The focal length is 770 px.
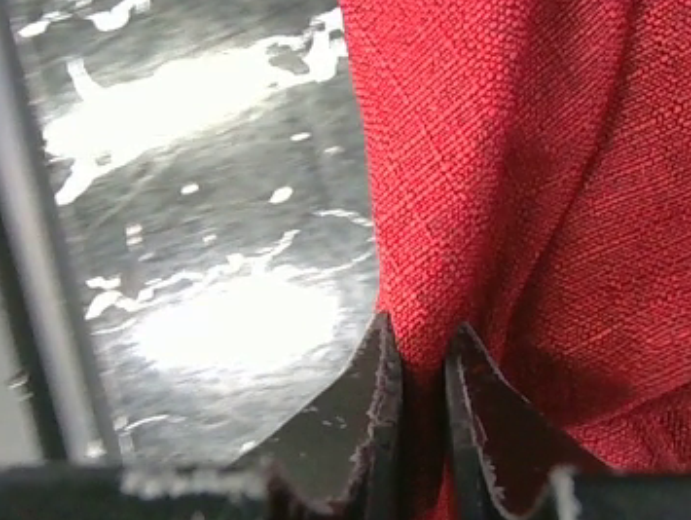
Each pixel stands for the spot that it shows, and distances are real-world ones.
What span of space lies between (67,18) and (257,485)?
0.203 meters

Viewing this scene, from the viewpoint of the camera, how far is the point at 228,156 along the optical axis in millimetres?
190

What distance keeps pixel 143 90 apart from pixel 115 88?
0.010 m

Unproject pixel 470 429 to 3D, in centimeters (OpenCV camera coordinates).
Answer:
(1.5, 2.0, 9.1)

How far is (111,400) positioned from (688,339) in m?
0.172

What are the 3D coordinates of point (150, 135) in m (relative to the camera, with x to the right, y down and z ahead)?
(-0.050, -0.033, 0.204)

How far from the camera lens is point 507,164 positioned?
4.60 inches

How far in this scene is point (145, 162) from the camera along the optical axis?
0.682 ft

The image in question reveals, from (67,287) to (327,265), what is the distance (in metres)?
0.100

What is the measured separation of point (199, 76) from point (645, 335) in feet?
0.403

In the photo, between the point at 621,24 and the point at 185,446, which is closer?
the point at 621,24

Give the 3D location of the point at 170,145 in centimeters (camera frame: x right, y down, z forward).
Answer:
(-4.4, -3.0, 20.1)

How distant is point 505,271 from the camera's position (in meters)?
0.129

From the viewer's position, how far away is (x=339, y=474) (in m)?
0.077

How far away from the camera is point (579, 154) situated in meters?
0.120

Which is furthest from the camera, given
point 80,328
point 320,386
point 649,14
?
point 80,328

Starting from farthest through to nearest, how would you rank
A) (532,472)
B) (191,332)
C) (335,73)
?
(191,332)
(335,73)
(532,472)

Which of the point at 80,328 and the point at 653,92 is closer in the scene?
the point at 653,92

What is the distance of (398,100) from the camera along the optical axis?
0.385 ft

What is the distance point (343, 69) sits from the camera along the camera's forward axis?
0.544 ft

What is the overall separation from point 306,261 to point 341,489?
11.3 cm

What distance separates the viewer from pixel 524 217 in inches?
4.92

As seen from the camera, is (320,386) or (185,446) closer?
(320,386)
